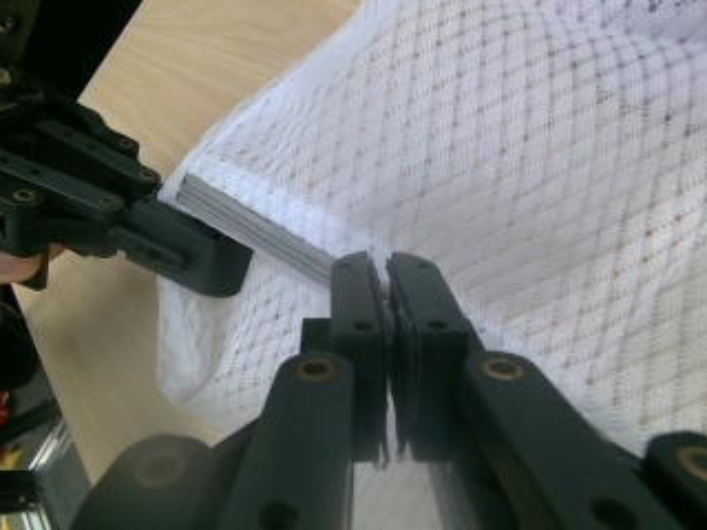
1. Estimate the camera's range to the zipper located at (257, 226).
13.4 cm
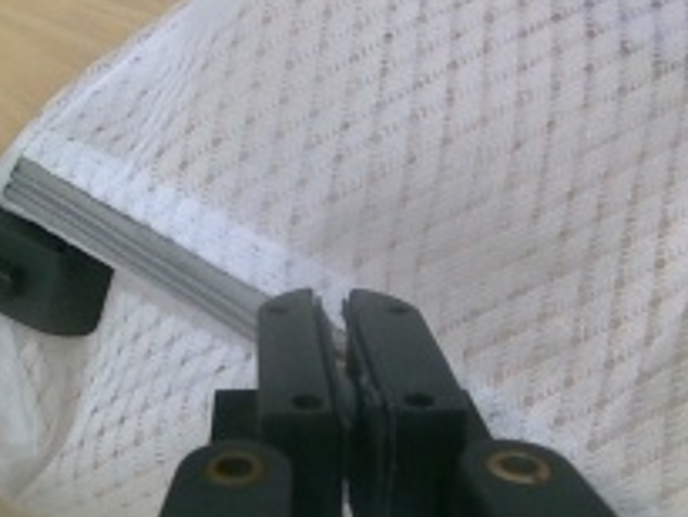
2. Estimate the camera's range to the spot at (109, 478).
14.6 cm
